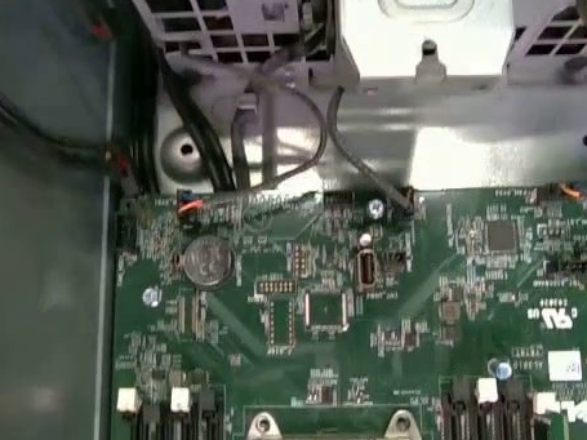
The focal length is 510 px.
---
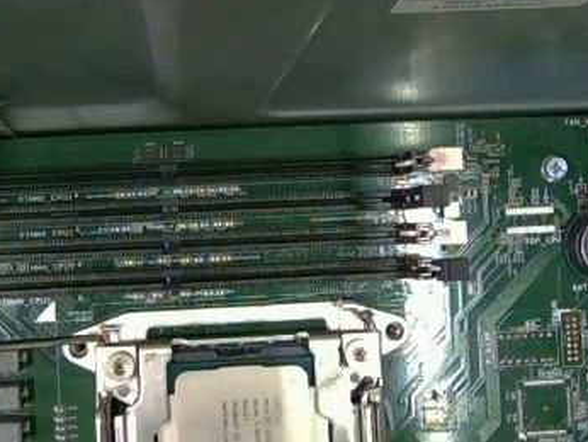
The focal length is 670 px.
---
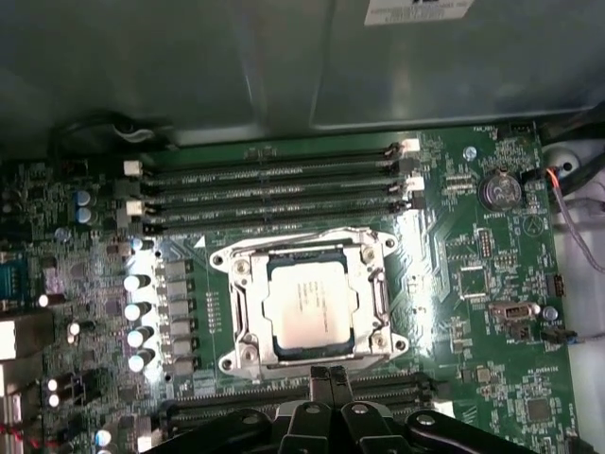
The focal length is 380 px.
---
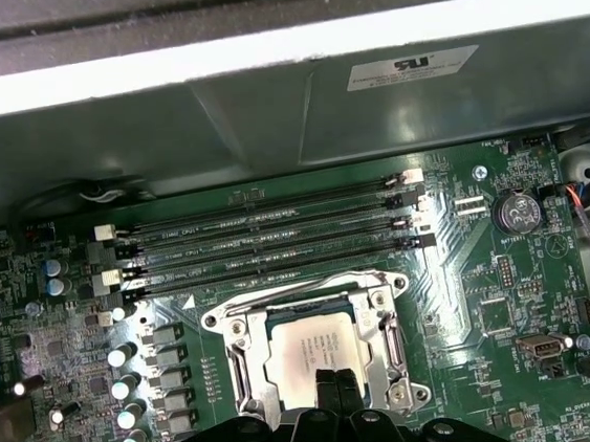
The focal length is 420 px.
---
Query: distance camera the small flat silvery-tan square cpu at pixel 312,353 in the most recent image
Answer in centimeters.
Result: 19.4 cm
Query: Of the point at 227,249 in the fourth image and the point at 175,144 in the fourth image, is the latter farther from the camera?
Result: No
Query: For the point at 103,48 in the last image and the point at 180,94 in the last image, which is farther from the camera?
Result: The point at 180,94 in the last image
